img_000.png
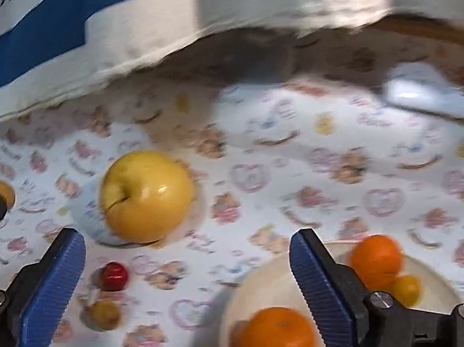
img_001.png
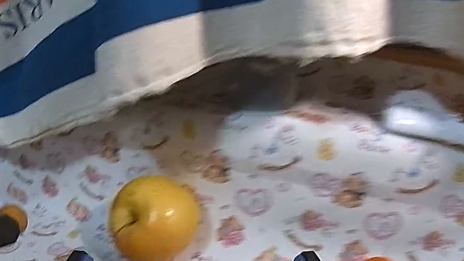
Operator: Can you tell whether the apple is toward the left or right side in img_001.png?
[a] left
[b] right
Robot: a
